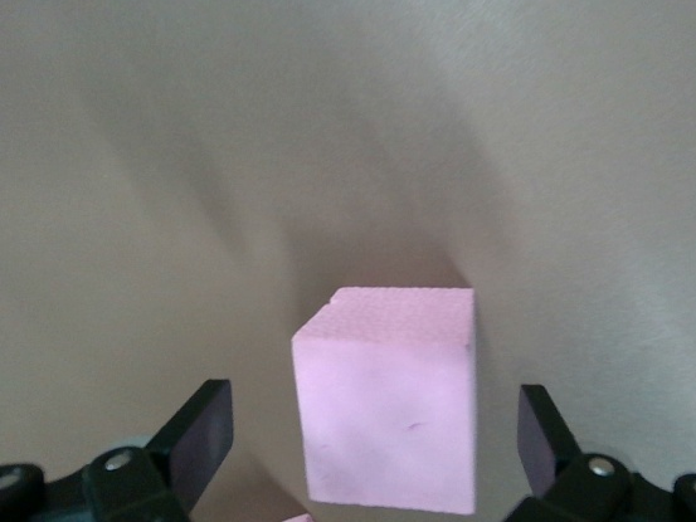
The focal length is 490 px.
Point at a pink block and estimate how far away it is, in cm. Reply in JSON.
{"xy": [384, 359], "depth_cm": 15.9}
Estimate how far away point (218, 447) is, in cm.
14.1
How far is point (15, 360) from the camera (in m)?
0.26
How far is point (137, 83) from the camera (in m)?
0.22
